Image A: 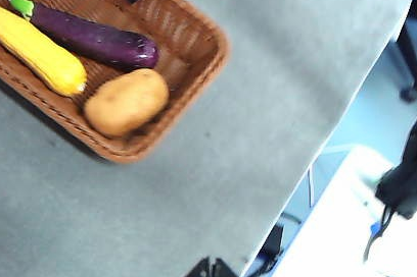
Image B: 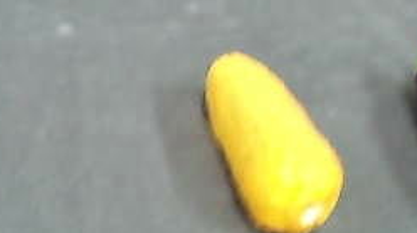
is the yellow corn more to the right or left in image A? Left
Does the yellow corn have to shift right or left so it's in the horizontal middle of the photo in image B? Left
